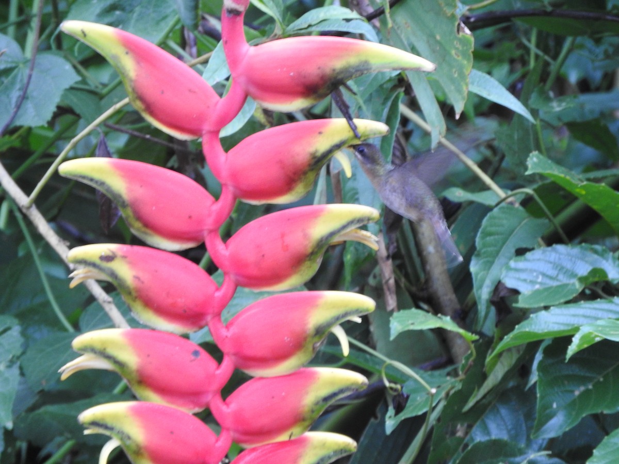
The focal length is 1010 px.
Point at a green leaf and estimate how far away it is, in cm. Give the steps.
Location: (499, 253)
Opposite edges: (474, 327), (517, 208)
Apparent size = sqrt((517 - 474)^2 + (327 - 208)^2) = 127 px
Real size ≈ 9.0 cm
Depth = focal length * real size / apparent size = 1010 * 9.0 / 127 = 71.6 cm
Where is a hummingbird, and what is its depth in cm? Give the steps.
Location: (406, 195)
Opposite edges: (358, 144), (461, 260)
Apparent size = sqrt((461 - 358)^2 + (260 - 144)^2) = 155 px
Real size ≈ 10.0 cm
Depth = focal length * real size / apparent size = 1010 * 10.0 / 155 = 65.2 cm
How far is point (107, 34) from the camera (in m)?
0.442
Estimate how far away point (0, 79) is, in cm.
74.1
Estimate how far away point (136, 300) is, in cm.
43.9
